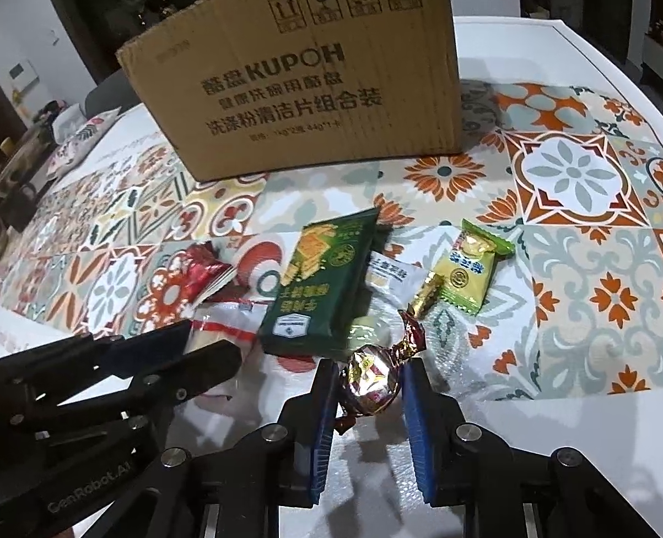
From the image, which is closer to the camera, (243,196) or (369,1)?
(369,1)

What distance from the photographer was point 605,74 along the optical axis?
24.0 cm

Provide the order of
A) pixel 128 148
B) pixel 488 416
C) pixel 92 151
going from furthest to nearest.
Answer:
pixel 92 151 → pixel 128 148 → pixel 488 416

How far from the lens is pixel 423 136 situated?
0.208m

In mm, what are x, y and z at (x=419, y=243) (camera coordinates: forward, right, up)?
(185, 49, 15)

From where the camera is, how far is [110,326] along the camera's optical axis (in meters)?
0.233

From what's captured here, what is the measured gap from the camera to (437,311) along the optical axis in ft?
0.519

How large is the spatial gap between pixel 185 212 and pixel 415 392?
25.9cm

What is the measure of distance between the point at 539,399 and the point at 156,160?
18.32 inches

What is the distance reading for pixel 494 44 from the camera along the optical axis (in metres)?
0.330

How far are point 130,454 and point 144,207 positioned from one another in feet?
1.015

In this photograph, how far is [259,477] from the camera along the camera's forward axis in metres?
0.062

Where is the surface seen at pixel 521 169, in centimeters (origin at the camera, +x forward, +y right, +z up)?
(19.4, 12.4, 6.8)

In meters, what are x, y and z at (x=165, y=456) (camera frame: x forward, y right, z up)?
(0.066, -0.042, -0.044)

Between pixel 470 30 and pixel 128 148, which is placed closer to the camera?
pixel 470 30

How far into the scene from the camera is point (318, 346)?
15.0 cm

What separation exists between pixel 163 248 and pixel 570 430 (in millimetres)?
301

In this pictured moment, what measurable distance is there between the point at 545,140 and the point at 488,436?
22.6 centimetres

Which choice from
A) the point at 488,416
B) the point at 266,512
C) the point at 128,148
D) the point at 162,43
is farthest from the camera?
the point at 128,148

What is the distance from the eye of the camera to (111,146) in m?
0.557

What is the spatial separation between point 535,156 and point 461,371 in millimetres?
163

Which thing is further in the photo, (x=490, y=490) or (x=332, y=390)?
(x=332, y=390)

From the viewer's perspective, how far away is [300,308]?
0.162 meters
